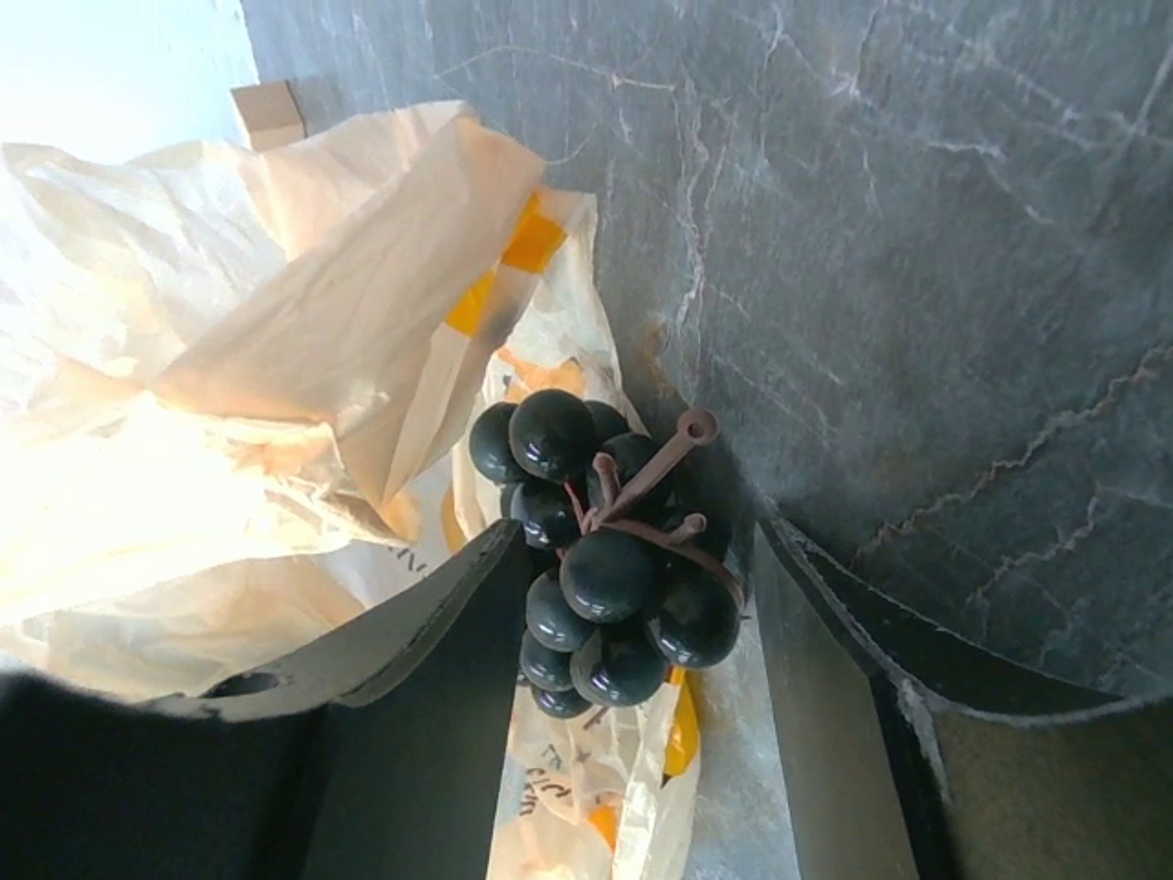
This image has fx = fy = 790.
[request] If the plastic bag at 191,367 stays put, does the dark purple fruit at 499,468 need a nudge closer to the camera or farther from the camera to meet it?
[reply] closer
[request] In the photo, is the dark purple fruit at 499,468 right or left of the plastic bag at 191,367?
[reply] right
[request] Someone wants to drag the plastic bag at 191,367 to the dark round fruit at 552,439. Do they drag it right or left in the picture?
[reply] right
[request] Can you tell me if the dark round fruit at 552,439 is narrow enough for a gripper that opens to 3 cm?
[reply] yes
